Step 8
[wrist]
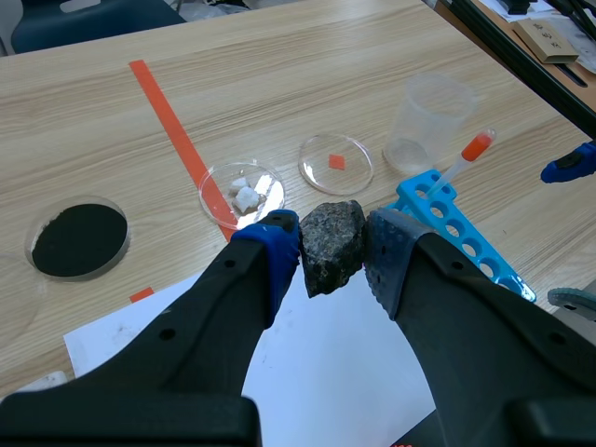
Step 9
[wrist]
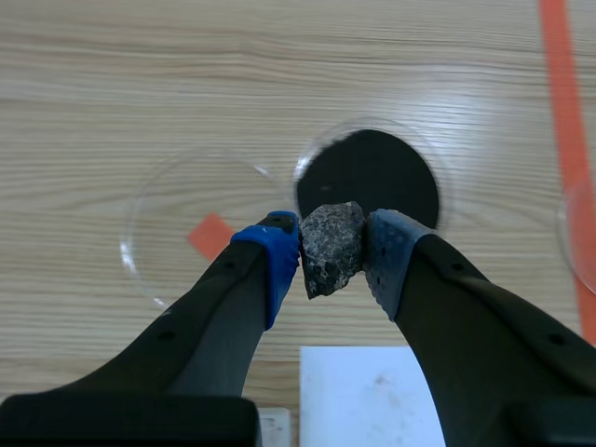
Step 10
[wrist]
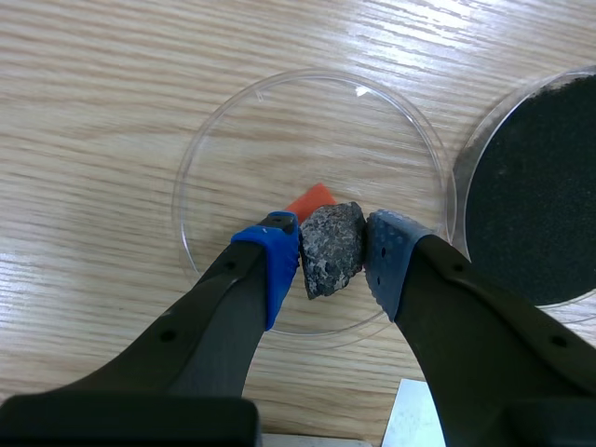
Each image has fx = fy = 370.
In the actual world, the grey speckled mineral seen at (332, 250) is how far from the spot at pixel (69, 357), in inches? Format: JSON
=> {"result_in": 4.1}
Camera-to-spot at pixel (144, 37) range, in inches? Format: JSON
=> {"result_in": 4.4}
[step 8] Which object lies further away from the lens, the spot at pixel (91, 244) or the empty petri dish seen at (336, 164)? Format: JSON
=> {"result": "empty petri dish seen at (336, 164)"}
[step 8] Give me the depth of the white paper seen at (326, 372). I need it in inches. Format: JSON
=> {"result_in": 12.5}
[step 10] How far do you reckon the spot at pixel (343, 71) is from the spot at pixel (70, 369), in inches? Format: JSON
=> {"result_in": 5.7}
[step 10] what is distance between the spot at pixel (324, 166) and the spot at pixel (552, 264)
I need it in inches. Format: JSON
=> {"result_in": 3.8}
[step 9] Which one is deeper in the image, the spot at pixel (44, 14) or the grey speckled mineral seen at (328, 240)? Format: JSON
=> {"result": "spot at pixel (44, 14)"}
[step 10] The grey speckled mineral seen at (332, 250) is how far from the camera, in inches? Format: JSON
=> {"result_in": 5.2}
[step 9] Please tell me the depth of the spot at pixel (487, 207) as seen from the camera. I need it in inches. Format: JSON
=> {"result_in": 8.7}
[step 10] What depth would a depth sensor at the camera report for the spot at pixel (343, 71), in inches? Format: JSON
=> {"result_in": 4.7}
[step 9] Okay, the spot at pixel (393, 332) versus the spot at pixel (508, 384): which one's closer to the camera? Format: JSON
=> {"result": "spot at pixel (508, 384)"}
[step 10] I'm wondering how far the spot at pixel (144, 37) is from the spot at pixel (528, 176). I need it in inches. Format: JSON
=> {"result_in": 5.4}
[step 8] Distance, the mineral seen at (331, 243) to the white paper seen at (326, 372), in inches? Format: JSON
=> {"result_in": 8.3}
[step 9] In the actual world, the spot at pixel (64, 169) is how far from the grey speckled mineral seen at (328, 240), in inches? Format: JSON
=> {"result_in": 6.5}
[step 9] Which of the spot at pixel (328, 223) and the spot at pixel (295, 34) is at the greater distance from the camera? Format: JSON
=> {"result": "spot at pixel (295, 34)"}
